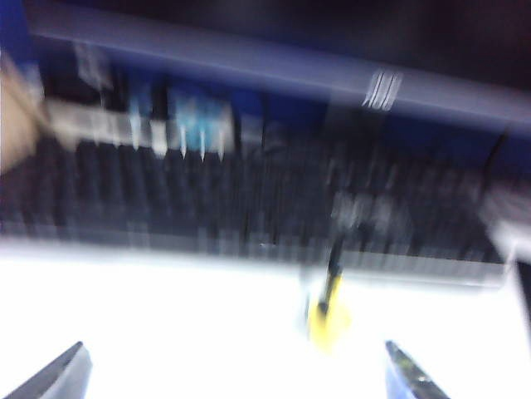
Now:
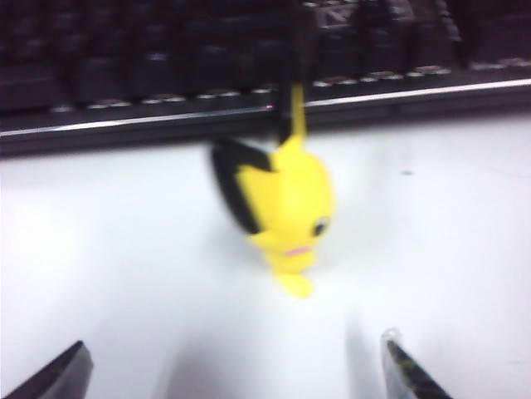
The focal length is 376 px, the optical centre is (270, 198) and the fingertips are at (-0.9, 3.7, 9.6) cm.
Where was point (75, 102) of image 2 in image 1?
[214, 236]
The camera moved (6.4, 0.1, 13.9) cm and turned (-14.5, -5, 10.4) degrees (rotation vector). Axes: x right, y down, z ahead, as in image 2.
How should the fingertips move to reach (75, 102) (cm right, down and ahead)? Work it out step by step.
In image 1: (214, 236)
Lens distortion: small
Without the rotation = (214, 236) rotated by (14.5, 5, -10.4) degrees = (246, 147)
Shift in x = 246 - 75 = 171 px
Pixels from centre = 246 - 270 = -24 px
Depth = (focal length * move right - pixels from centre * move ahead) / shift = (376 * 6.4 - (-24) * 13.9) / 171 = (2406.4 - (-333.6)) / 171 = 2740 / 171 = 16.0 cm
Right of the camera = (x - centre x) * depth / focal length = (75 - 270) * 16.0 / 376 = -8.3 cm
Down from the camera = (y - centre y) * depth / focal length = (102 - 198) * 16.0 / 376 = -4.1 cm
From the fingertips = (right, down, depth) - fingertips = (-8.3, -4.1, 16.0) - (-0.9, 3.7, 9.6) = (-7.4, -7.8, 6.4) cm
Would the fingertips close on that exact spot? no
